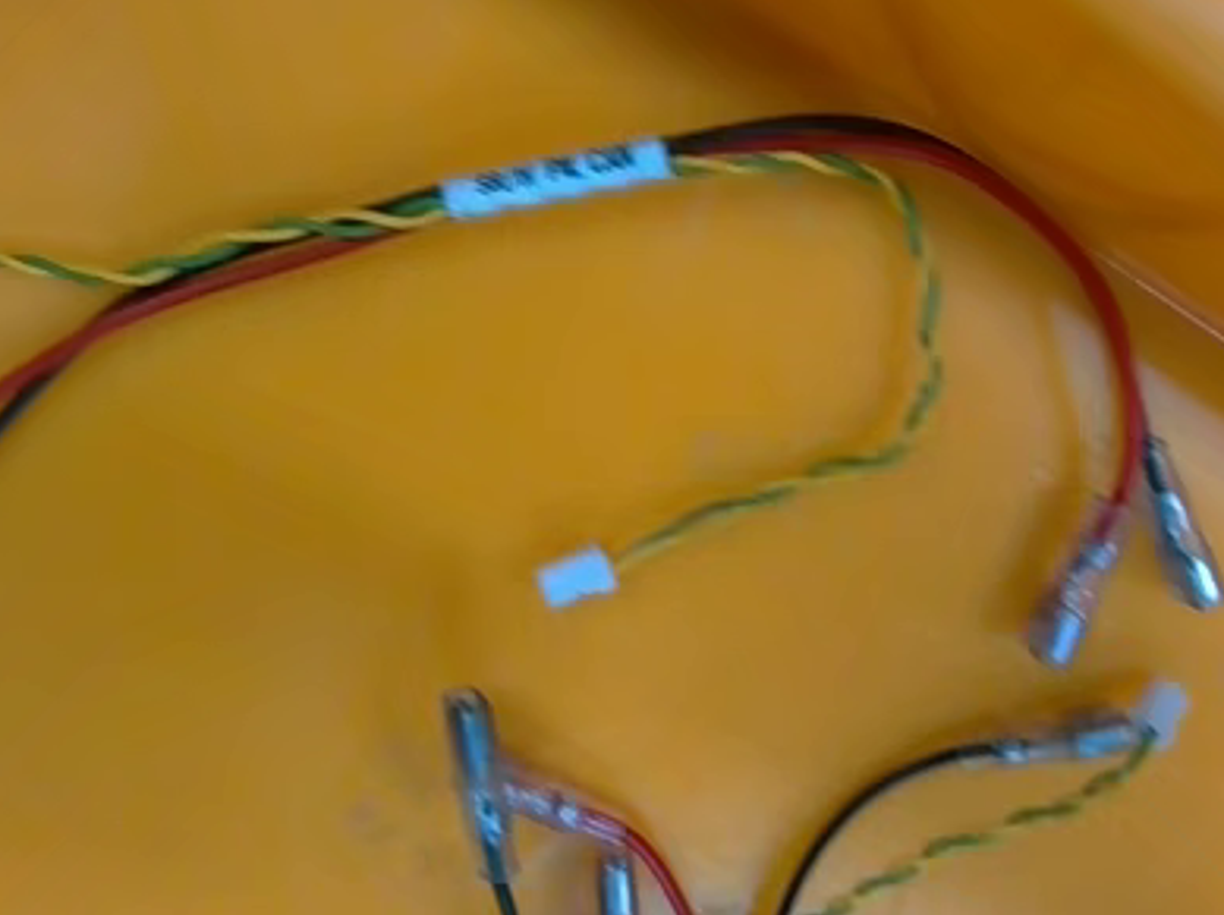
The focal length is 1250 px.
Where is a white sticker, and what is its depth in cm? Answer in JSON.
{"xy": [615, 168], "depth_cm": 13.2}
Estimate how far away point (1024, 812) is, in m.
0.167
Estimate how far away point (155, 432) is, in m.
0.143
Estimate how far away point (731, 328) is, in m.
0.146
